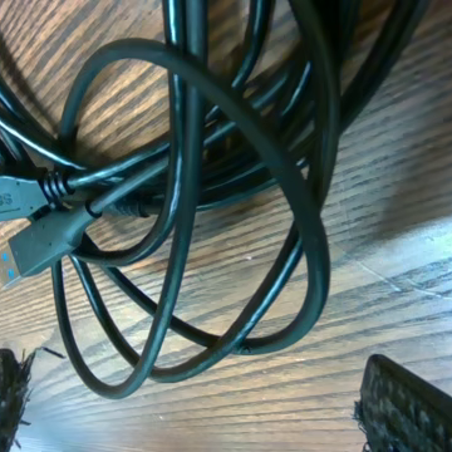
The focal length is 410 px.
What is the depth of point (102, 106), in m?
0.12
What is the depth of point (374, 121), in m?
0.09
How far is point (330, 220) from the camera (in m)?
0.11
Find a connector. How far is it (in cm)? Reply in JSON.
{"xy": [49, 237], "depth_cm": 12.3}
